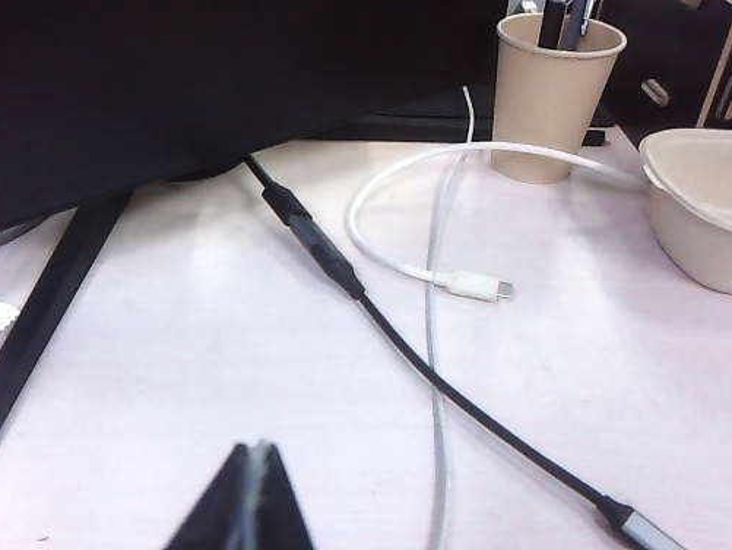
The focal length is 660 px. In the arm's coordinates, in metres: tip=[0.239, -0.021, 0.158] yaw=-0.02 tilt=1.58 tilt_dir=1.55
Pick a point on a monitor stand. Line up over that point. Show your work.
Monitor stand: at (6, 360)
Going straight down, the gripper lands: below the picture
Gap right in the picture ≈ -0.127 m
Gap up in the picture ≈ 0.157 m
Picture right, in the arm's axes = (cos(yaw), sin(yaw)) = (cos(-0.02), sin(-0.02)) = (1.000, -0.020)
Picture up, in the arm's axes = (-sin(yaw), cos(yaw)) = (0.020, 1.000)
Move = gap right × picture right + gap up × picture up = -0.127 × (1.000, -0.020) + 0.157 × (0.020, 1.000) = (-0.124, 0.160) m
New position = tip + move = (0.239, -0.021) + (-0.124, 0.160) = (0.115, 0.139) m
Length of the move = √((-0.124)² + 0.160²) = 0.202 m
Lined up to begin with (within 0.02 m)? 0.202 ≥ 0.02, so no
